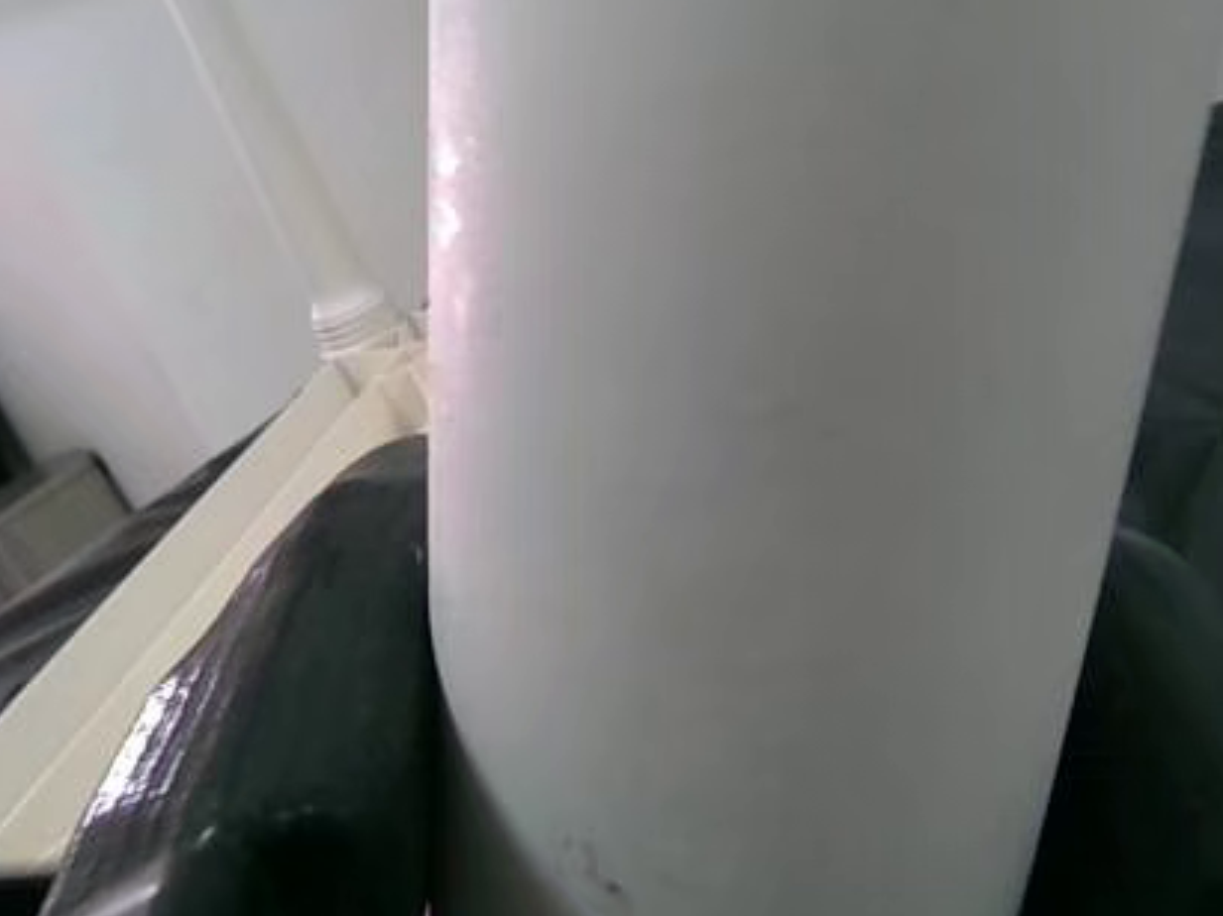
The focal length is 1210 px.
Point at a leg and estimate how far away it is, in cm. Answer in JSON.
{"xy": [807, 370], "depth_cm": 5.3}
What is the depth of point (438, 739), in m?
0.07
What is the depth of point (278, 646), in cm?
6.3
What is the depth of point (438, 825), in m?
0.07
